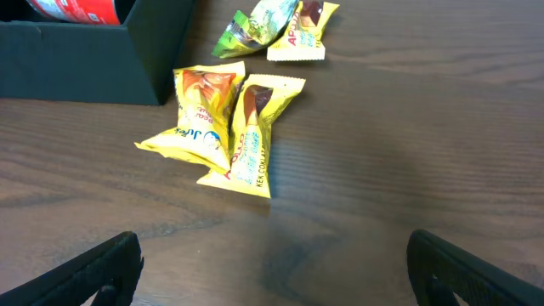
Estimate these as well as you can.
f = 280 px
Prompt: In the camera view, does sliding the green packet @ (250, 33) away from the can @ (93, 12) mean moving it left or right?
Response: right

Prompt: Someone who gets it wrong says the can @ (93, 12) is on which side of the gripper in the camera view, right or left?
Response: right

